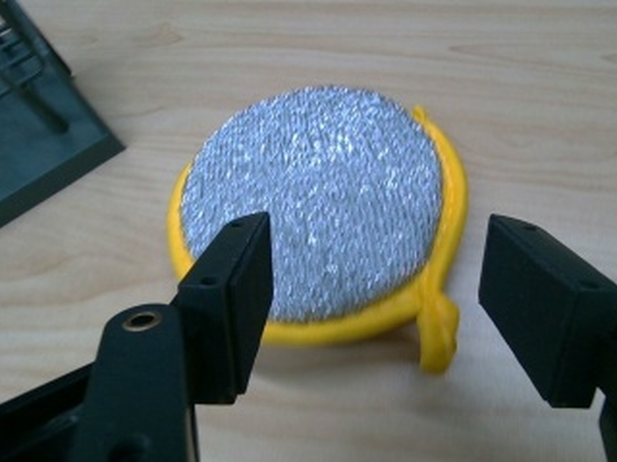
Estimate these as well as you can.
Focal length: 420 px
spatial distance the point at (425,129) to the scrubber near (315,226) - 61 mm
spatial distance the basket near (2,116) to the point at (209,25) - 132 mm
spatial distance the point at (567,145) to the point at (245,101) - 164 mm
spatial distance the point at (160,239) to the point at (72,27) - 219 mm
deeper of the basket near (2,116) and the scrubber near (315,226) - the basket
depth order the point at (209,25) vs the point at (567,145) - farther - the point at (209,25)
